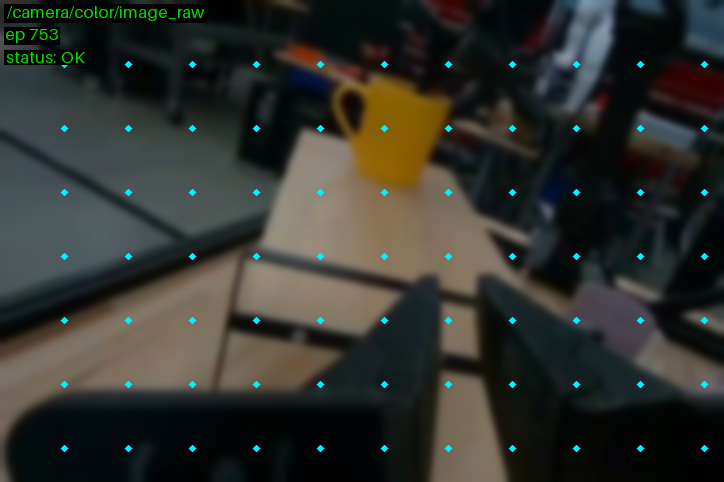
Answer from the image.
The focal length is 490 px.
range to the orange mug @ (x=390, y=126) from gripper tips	398mm
